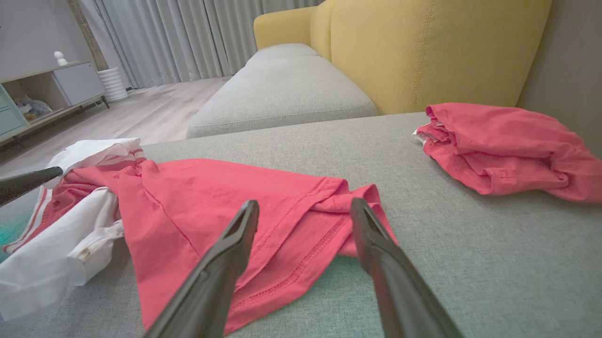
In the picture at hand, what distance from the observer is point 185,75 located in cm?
336.2

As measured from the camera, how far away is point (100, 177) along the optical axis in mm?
234

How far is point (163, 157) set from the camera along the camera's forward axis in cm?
35.8

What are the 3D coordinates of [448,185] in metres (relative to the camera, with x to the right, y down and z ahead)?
(0.149, -0.002, 0.234)

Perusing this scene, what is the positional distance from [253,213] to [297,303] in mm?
92

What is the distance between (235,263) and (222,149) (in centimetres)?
29.9

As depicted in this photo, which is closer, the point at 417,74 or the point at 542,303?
the point at 542,303

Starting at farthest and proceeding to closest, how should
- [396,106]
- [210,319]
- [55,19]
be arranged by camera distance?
[55,19]
[396,106]
[210,319]

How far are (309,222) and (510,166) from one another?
193mm

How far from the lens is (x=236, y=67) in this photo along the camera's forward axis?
3335mm

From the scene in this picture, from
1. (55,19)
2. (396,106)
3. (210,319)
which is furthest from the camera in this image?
(55,19)

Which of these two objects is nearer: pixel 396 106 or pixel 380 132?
pixel 380 132

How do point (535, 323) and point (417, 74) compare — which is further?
point (417, 74)

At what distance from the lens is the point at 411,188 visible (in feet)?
0.769

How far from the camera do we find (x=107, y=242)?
176mm

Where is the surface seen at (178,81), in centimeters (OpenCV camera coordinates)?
(-182.5, -156.7, 338.8)

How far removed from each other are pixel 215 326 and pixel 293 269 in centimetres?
10.7

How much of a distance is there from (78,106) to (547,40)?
3.194 metres

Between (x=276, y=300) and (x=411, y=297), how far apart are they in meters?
0.116

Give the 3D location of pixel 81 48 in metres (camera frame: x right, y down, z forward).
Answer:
(-2.542, -1.613, 2.528)

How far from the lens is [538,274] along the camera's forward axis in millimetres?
157

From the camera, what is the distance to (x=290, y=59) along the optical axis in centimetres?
125.1

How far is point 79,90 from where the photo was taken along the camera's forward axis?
2150mm
